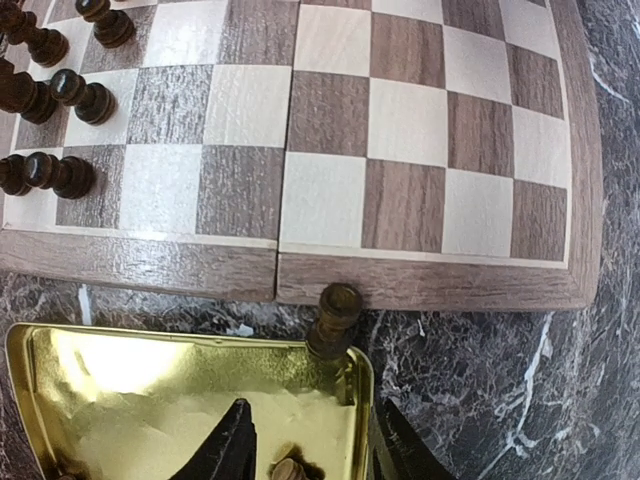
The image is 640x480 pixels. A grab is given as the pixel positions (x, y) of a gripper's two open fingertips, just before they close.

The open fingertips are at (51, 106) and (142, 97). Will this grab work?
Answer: Yes

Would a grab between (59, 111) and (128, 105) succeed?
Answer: Yes

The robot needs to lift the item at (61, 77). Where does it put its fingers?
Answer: [[60, 105], [129, 98]]

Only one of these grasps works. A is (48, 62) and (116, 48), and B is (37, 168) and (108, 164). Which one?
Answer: B

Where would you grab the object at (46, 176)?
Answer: [[20, 163], [134, 191]]

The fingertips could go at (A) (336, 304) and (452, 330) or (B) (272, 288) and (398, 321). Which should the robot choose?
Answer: B

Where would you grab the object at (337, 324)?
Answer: [[287, 332], [386, 277]]

